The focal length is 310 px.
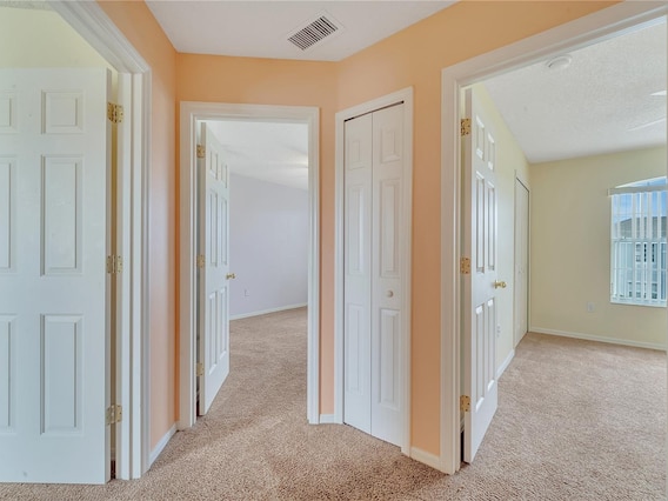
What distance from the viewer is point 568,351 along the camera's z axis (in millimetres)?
3818

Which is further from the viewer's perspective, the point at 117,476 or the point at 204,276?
the point at 204,276

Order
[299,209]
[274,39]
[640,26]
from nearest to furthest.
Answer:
[640,26] < [274,39] < [299,209]

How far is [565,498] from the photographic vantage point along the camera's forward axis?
1.53 m

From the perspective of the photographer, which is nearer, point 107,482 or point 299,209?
point 107,482

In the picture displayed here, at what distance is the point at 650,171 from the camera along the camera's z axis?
397 centimetres

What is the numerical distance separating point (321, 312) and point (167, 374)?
1.02 meters

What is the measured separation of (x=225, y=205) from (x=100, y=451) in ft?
6.14

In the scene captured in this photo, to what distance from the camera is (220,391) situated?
104 inches

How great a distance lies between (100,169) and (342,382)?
6.17ft

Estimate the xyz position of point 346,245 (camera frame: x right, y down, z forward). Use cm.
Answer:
(8, -4, 212)

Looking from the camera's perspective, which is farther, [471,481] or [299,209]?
[299,209]

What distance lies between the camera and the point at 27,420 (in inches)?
61.6

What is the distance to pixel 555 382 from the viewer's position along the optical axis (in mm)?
2887

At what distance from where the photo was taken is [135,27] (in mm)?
1541

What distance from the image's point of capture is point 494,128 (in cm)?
267

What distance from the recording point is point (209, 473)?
167 cm

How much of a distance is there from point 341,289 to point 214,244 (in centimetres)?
108

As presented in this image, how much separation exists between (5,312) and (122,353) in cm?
58

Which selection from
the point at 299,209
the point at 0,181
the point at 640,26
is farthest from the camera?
the point at 299,209

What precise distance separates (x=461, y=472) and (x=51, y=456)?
211 cm

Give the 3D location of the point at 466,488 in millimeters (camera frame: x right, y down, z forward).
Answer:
(661, 1189, 1567)

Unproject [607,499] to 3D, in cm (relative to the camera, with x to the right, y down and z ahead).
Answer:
(133, 121, 153)
